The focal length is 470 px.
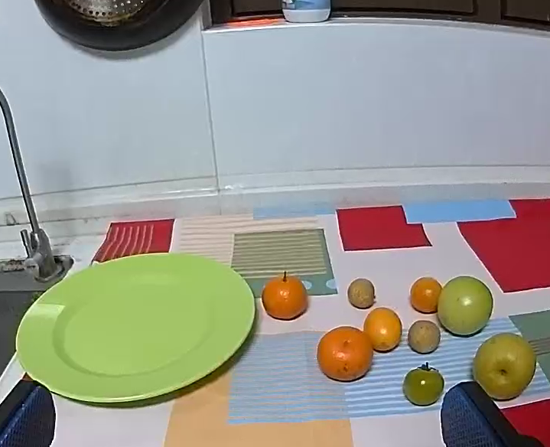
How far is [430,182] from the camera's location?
0.593 m

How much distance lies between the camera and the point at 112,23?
47.7cm

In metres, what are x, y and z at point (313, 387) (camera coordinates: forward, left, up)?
(0.338, -0.030, -0.123)

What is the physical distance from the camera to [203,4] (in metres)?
0.522

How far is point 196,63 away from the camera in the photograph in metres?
0.538

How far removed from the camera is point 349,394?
328 mm

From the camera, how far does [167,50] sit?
530 millimetres

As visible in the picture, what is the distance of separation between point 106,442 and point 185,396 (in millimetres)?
71

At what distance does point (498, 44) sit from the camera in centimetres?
52.9

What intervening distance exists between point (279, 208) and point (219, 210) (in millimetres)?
77

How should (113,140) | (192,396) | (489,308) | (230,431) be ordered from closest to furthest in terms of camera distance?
1. (230,431)
2. (192,396)
3. (489,308)
4. (113,140)

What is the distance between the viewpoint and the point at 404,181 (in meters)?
0.594

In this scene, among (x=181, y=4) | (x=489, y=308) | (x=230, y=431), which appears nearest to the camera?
(x=230, y=431)

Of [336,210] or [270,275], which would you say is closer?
[270,275]

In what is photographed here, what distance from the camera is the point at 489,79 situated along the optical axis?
21.64 inches

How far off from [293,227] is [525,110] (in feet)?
1.180

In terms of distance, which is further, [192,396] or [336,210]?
[336,210]

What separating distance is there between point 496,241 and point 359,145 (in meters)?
0.210

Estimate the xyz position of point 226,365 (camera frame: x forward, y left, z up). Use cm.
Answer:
(36.4, 3.8, -11.4)

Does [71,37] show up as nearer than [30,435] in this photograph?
No

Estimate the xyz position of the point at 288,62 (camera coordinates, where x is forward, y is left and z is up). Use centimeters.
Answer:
(54.2, -1.7, 19.3)

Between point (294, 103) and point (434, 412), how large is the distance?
0.392 m

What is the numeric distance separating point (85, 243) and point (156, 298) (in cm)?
19.9
